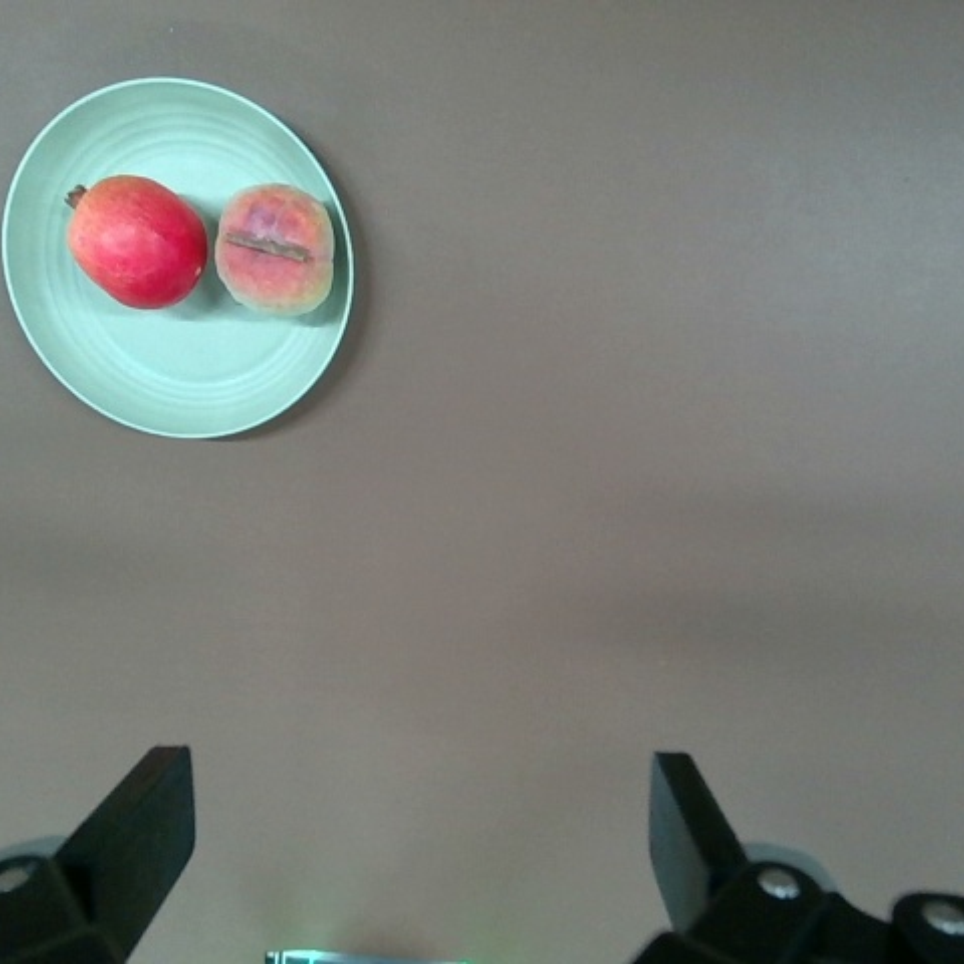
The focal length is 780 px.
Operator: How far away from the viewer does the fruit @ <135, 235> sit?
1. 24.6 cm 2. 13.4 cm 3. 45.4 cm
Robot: 3.
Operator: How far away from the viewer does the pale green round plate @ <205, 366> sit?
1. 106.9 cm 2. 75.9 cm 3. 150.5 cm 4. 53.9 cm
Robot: 4.
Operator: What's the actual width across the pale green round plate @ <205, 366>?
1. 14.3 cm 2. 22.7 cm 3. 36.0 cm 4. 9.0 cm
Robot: 2.
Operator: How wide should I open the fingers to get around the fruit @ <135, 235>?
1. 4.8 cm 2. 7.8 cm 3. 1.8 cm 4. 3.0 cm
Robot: 2.
